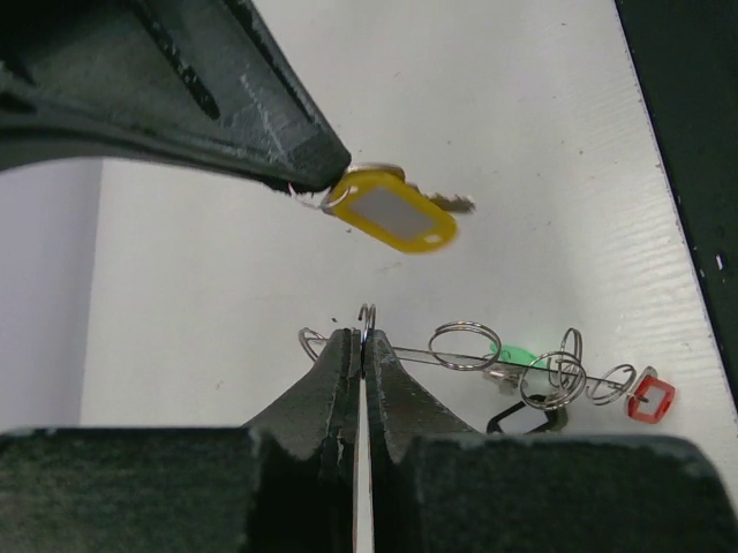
<question>Looking at this photo, is the spot at x=360, y=279 or the spot at x=501, y=201 farther from where the picture was taken?</question>
<answer>the spot at x=360, y=279</answer>
<question>Looking at this photo, is the spot at x=548, y=416 or the spot at x=145, y=28 farther from where the picture was taken?</question>
<answer>the spot at x=548, y=416</answer>
<question>Looking at this photo, is the spot at x=60, y=272 or the spot at x=548, y=154 farther from where the picture was taken?</question>
<answer>the spot at x=60, y=272</answer>
<question>Depth to the spot at x=366, y=40, please.</question>
<answer>48.1 cm</answer>
<question>Not the pixel distance, the real one: how far is the spot at x=366, y=40 from the spot at x=360, y=279?</question>
<answer>23.5 cm</answer>
<question>Let me check the distance from the spot at x=145, y=28 to the spot at x=501, y=201.</question>
<answer>27.3 cm</answer>
